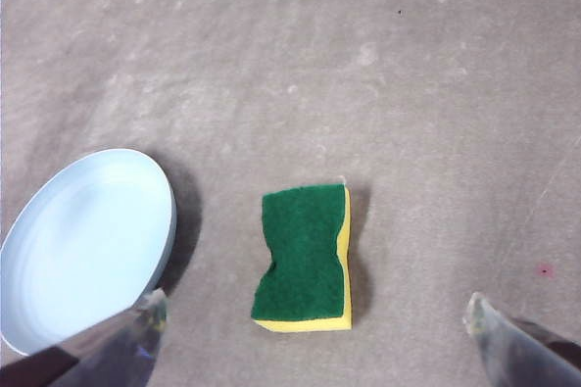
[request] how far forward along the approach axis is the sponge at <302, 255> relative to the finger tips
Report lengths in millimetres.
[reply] It's 160 mm.
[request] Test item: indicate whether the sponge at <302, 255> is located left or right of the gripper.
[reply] The sponge at <302, 255>? left.
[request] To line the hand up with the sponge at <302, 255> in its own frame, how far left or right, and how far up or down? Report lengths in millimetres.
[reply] The gripper should go 13 mm left and 60 mm down.
